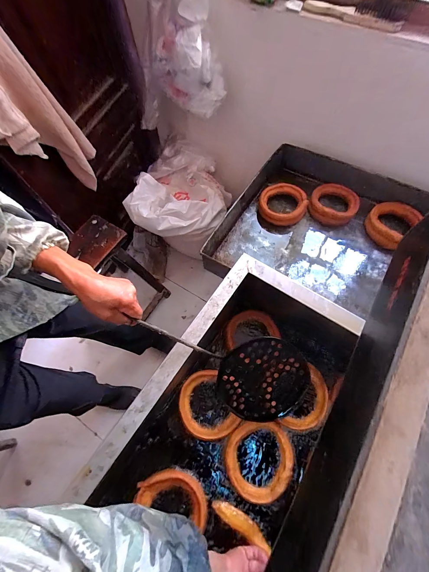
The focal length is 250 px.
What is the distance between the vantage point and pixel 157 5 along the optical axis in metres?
0.830

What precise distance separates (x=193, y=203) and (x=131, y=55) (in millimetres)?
633

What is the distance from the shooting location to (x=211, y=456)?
618 mm

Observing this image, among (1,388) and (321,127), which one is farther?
(321,127)

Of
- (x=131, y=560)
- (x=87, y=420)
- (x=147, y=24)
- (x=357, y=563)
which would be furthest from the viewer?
(x=87, y=420)

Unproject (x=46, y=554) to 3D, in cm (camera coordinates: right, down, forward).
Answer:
(-17.2, 27.6, 25.7)

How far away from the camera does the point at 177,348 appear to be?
0.542m

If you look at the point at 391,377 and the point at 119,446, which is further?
the point at 119,446

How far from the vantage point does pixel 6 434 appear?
1.142 meters

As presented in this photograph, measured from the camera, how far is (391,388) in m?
0.140

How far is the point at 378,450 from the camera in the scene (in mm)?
128

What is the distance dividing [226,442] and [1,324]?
23.13 inches

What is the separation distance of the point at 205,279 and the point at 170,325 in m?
0.333

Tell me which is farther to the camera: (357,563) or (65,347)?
(65,347)

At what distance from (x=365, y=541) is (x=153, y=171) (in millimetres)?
1470

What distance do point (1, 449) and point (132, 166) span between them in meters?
1.528

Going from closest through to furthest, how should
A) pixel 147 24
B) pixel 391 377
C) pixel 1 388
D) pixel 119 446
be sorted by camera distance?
pixel 391 377, pixel 119 446, pixel 1 388, pixel 147 24

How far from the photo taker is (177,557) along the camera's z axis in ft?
1.194

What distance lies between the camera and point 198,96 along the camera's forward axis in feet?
3.068

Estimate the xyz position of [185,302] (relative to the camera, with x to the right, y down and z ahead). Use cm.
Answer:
(-16.8, 9.3, 143.5)

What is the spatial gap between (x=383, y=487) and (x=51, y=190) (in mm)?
1802

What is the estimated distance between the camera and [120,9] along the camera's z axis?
3.116ft

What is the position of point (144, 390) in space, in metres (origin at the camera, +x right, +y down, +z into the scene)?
(-0.143, 0.211, 0.508)
